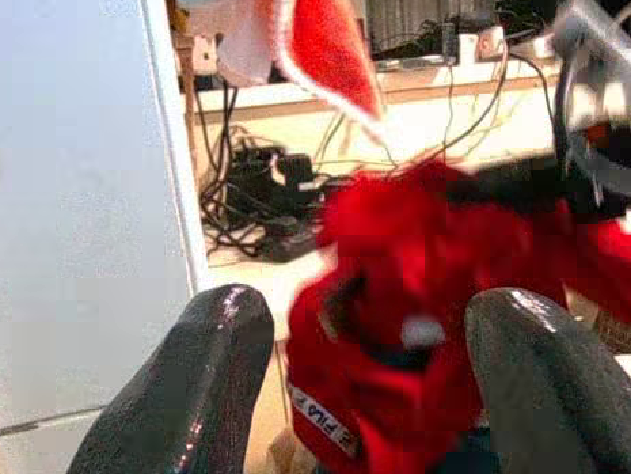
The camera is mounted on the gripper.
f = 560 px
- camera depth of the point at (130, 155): 361 millimeters
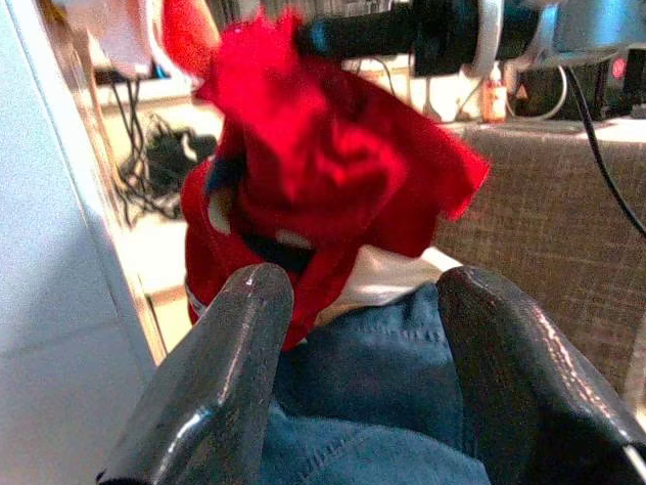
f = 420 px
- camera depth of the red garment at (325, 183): 283 millimeters
